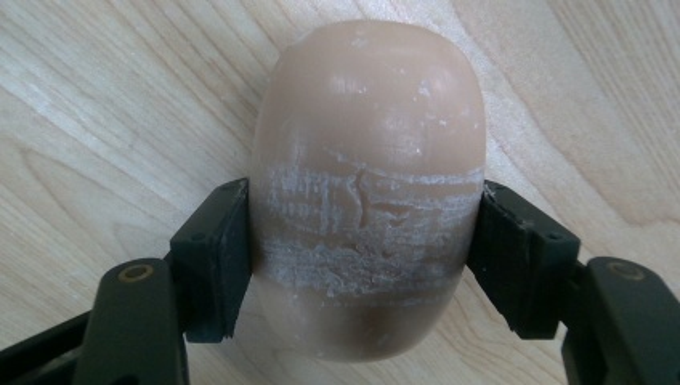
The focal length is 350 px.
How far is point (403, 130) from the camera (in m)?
0.06
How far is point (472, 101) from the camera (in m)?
0.07
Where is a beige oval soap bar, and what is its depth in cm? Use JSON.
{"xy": [366, 172], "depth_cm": 6.5}
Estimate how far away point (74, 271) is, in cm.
11.0
